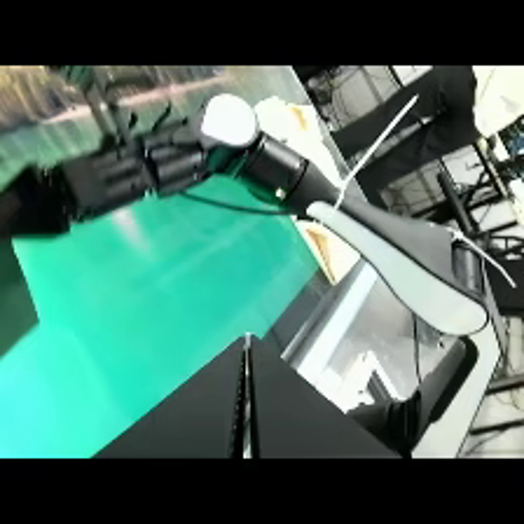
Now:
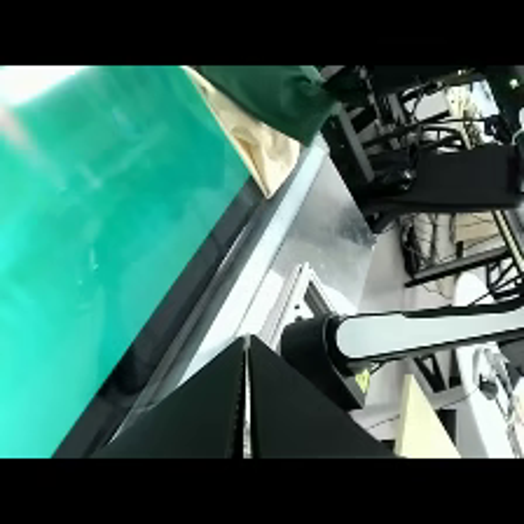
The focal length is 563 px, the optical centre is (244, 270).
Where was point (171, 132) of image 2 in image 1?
[249, 224]
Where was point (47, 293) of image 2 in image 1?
[137, 354]
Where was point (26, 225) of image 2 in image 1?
[125, 295]
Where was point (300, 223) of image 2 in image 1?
[364, 316]
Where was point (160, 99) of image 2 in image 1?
[241, 196]
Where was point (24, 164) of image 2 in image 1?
[127, 244]
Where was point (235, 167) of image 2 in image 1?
[304, 258]
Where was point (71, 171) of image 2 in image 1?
[164, 253]
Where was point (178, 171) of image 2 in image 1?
[254, 259]
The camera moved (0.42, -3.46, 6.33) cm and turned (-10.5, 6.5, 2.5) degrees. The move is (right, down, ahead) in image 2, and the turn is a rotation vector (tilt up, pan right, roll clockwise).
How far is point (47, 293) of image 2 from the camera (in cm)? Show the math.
Match in image 1: (137, 354)
Lens distortion: small
Without the rotation = (137, 354) rotated by (10.5, -6.5, -2.5) degrees = (72, 257)
Disparity in y = 257 − 293 = -36 px
Pixels from centre = 257 − 270 = -13 px
Depth = (focal length × move down − pixels from centre × move ahead) ÷ disparity = (563 × (-3.46) − (-13) × 6.33) ÷ (-36) = (-1947.98 − (-82.29)) ÷ (-36) = -1865.69 ÷ (-36) = 51.8 cm
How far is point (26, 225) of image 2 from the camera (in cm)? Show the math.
Match in image 1: (125, 295)
Lens distortion: small
Without the rotation = (125, 295) rotated by (10.5, -6.5, -2.5) degrees = (54, 197)
Disparity in x = 54 − 26 = 28 px
Pixels from centre = 54 − 244 = -190 px
Depth = (focal length × move right − pixels from centre × move ahead) ÷ disparity = (563 × 0.42 − (-190) × 6.33) ÷ 28 = (236.46 − (-1202.7)) ÷ 28 = 1439.16 ÷ 28 = 51.4 cm
